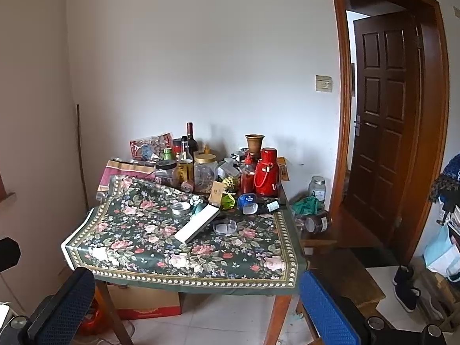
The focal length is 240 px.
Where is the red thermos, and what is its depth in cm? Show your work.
Position in the image: (268, 173)
Opposite edges: (255, 171), (279, 173)
Apparent size = √((279 - 255)² + (173 - 171)²) = 24 px
True size ≈ 9.5 cm
Distance = focal length × true size / apparent size = 240 × 9.5 / 24 = 95.0 cm
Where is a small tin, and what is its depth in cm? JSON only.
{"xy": [181, 209], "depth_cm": 91.0}
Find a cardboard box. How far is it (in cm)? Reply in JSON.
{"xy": [147, 303], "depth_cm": 118.6}
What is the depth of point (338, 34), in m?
0.83
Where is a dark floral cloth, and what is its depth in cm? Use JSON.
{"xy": [163, 253], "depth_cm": 67.1}
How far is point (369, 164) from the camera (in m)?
1.72
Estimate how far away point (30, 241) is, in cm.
99.1
